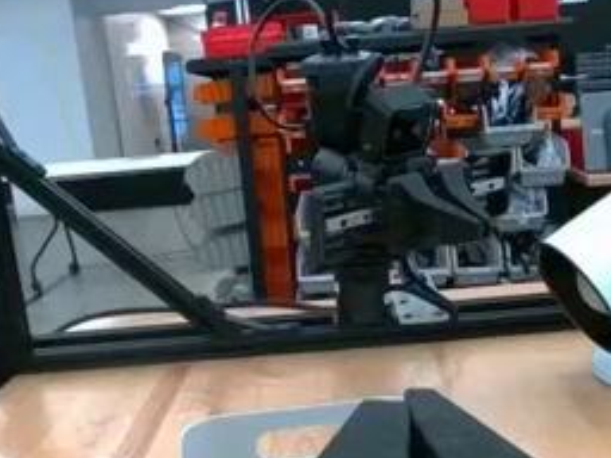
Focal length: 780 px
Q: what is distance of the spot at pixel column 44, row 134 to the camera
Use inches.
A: It's about 193.8 in away.
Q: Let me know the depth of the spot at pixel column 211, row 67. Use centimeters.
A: The depth is 251.2 cm.
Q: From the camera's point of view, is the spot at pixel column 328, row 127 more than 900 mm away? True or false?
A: False
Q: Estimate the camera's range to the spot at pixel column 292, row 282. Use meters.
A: The camera is 2.654 m from the spot at pixel column 292, row 282.
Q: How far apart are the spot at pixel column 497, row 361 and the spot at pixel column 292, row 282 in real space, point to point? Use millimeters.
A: Looks like 1985 mm.
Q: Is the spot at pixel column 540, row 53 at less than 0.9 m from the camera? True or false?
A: False
